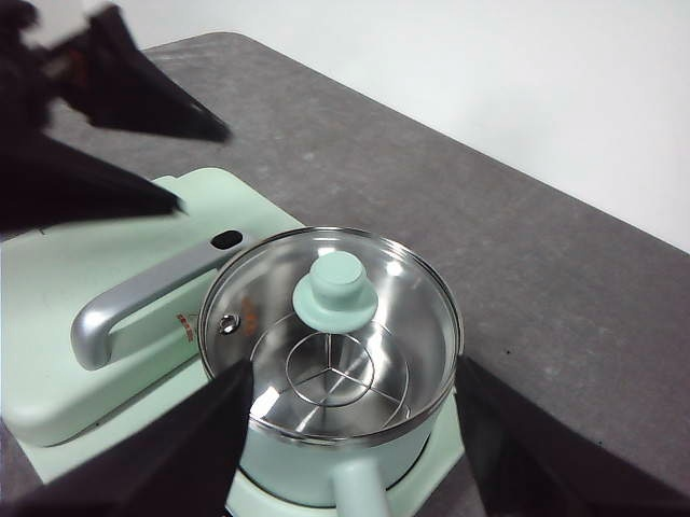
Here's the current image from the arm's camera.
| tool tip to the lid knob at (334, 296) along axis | 13 cm |
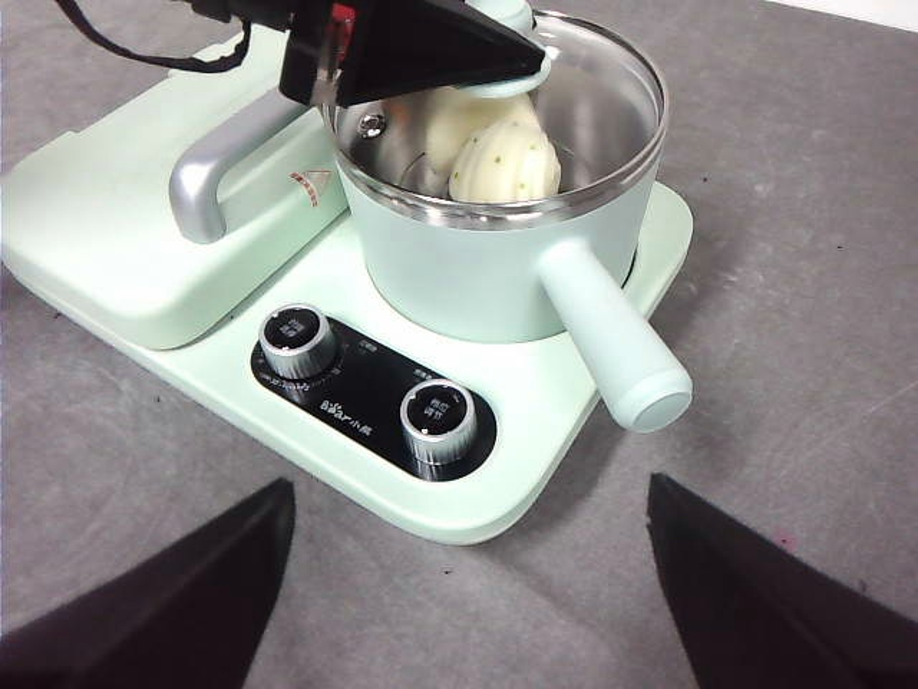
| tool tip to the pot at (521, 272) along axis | 17 cm |
